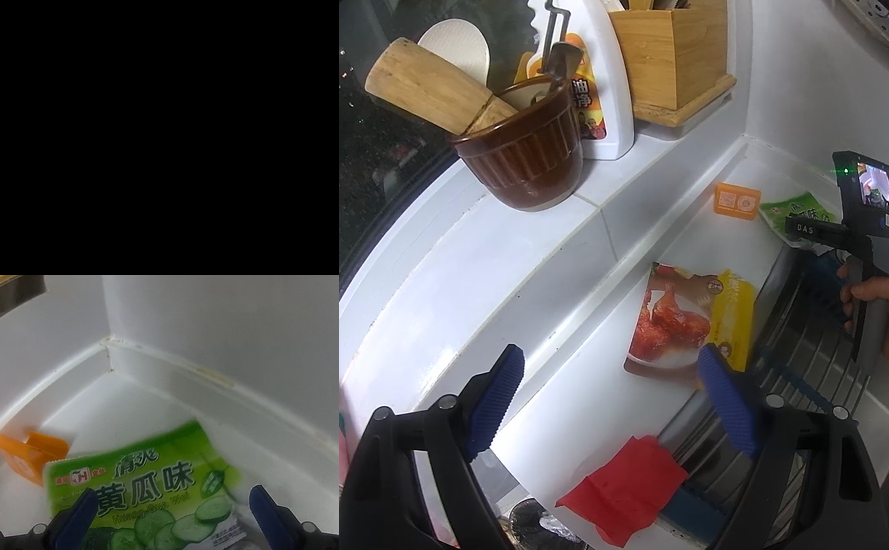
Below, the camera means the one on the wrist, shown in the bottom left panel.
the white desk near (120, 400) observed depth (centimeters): 20.1
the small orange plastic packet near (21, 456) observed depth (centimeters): 12.3
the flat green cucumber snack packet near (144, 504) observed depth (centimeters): 11.8
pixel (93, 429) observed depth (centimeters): 17.6
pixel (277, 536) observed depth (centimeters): 6.1
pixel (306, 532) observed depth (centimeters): 5.4
